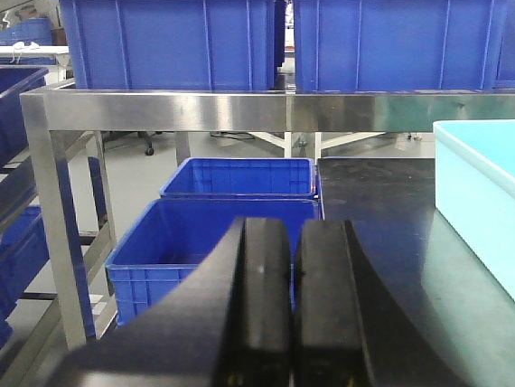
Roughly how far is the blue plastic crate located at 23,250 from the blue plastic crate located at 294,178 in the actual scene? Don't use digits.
Eighty-one centimetres
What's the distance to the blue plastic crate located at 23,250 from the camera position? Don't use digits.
One hundred twenty-seven centimetres
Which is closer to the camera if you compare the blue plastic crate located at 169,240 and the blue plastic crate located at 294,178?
The blue plastic crate located at 169,240
